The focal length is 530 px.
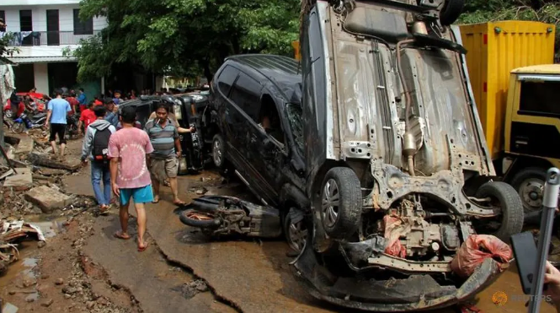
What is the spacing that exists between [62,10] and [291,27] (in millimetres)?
23450

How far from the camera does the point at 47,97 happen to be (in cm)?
2184

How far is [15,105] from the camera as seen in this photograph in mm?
18938

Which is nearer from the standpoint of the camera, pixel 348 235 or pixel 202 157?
pixel 348 235

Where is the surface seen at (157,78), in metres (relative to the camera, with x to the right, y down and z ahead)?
(-7.53, -4.83, 32.81)

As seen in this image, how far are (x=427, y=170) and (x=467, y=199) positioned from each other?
481 millimetres

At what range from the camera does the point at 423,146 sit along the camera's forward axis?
5.07 meters

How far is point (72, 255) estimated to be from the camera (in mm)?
6012

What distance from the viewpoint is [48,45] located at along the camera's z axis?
3234cm

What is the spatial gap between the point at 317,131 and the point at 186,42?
38.1ft

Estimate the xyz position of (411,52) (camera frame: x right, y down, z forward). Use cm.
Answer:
(137, -108, 554)

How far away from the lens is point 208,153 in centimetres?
970

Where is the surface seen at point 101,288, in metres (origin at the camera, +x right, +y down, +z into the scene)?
(-1.72, 1.27, 5.13)

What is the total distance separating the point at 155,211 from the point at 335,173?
3947mm

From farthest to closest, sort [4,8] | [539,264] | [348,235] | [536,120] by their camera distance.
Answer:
[4,8] > [536,120] > [348,235] > [539,264]

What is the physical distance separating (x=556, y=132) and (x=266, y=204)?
3690mm

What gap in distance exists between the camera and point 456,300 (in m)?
4.05

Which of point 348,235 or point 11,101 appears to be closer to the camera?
point 348,235

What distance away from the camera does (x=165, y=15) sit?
15461 mm

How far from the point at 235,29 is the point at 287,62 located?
326 inches

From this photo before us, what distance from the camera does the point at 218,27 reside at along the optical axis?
15.4 m

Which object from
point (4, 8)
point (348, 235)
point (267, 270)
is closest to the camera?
point (348, 235)
